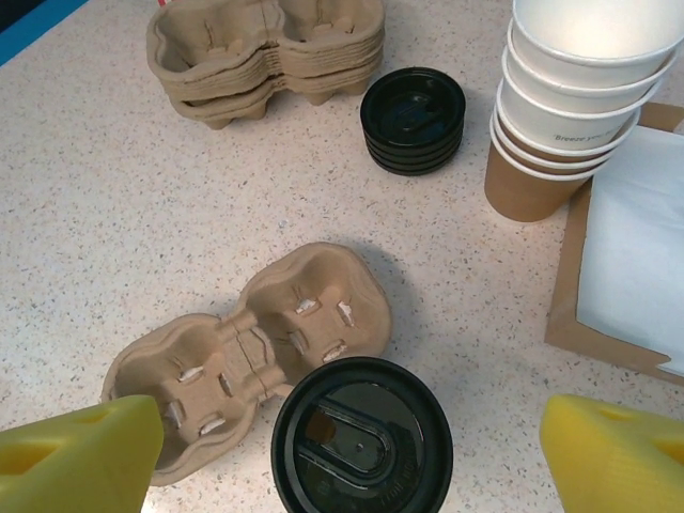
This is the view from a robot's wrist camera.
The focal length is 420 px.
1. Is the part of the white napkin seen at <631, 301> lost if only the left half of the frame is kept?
yes
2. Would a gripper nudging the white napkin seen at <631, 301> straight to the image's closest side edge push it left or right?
right
